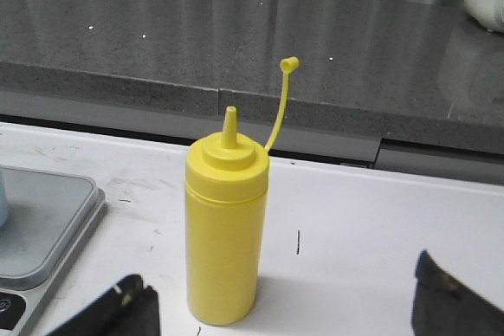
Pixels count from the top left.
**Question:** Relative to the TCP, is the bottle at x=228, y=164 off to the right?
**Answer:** Nope

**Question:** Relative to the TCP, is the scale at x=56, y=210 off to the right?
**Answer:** Nope

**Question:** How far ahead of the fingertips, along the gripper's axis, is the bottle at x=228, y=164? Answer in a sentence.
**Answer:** The gripper's remaining advance to be level with the bottle at x=228, y=164 is 7.0 in.

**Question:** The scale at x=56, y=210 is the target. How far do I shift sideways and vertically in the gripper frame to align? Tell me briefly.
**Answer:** Shift 8.7 in left and 4.0 in down.

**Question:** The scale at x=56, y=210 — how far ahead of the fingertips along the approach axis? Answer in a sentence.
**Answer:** Projected onto the approach axis, the distance from the fingertips to the scale at x=56, y=210 comes to 11.5 in.

